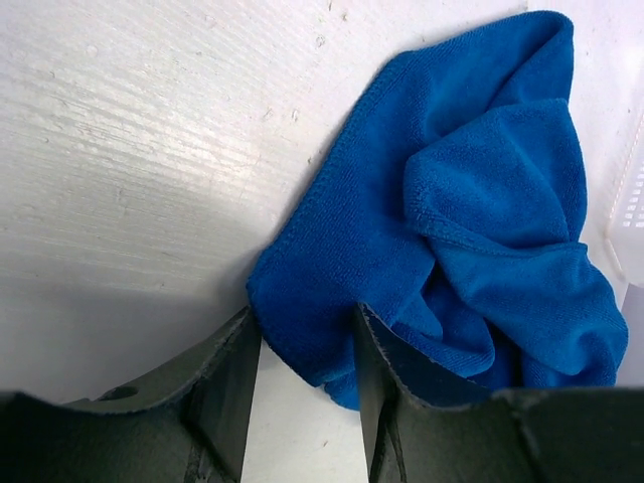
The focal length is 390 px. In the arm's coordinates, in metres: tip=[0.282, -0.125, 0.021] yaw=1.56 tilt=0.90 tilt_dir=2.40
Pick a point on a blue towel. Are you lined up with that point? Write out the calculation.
Blue towel: pixel (439, 216)
Going straight down, the gripper lands at: (306, 309)
Error right in the picture ≈ 0.042 m
Error up in the picture ≈ 0.034 m
Picture right, in the arm's axes = (cos(yaw), sin(yaw)) = (cos(1.56), sin(1.56)) = (0.011, 1.000)
Picture up, in the arm's axes = (-sin(yaw), cos(yaw)) = (-1.000, 0.011)
Move = error right × picture right + error up × picture up = 0.042 × (0.011, 1.000) + 0.034 × (-1.000, 0.011) = (-0.034, 0.042) m
New position = tip + move = (0.282, -0.125) + (-0.034, 0.042) = (0.248, -0.083) m
Distance to move = √((-0.034)² + 0.042²) = 0.054 m
Lined up (within 0.02 m)? 0.054 ≥ 0.02, so no
